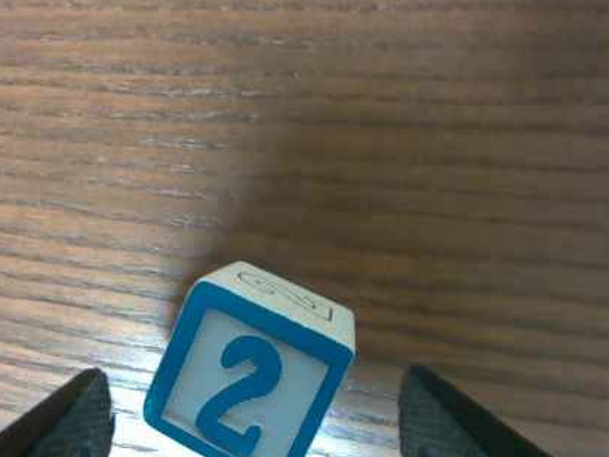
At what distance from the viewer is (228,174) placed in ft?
0.360

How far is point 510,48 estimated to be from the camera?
10.4 cm

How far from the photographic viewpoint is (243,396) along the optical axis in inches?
3.11

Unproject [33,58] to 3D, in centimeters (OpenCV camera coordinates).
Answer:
(-6.8, -4.3, 11.3)

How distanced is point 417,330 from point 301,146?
1.87 inches

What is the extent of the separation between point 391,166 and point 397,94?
16 millimetres

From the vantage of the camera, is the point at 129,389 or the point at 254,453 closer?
the point at 254,453

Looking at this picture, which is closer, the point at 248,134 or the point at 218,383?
the point at 218,383

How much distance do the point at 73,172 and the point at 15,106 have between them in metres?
0.024

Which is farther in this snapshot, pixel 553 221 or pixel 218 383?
pixel 553 221

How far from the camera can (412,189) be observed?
10.7 cm

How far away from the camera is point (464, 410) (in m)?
0.077

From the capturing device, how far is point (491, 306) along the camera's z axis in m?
0.106

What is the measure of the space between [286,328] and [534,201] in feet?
0.199

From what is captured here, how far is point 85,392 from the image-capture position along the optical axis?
0.259 feet

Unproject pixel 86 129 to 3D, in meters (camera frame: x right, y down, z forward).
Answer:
(-0.053, -0.024, 0.112)

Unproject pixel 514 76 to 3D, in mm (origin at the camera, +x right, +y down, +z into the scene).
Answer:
(43, -31, 104)

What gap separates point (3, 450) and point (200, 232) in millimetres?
60

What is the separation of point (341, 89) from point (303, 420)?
0.068 meters

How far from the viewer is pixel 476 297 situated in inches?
4.18

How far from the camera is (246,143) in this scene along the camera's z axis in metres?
0.109
